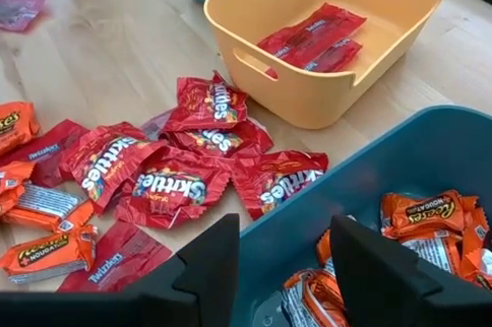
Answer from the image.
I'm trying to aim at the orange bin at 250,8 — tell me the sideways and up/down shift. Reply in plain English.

It needs 16 mm left and 87 mm up.

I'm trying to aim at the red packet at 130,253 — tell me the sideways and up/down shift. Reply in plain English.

It needs 101 mm left and 86 mm down.

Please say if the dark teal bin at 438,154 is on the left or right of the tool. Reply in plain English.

Right, judging by the image.

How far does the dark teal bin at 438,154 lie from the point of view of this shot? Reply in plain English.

The dark teal bin at 438,154 sits about 223 mm away.

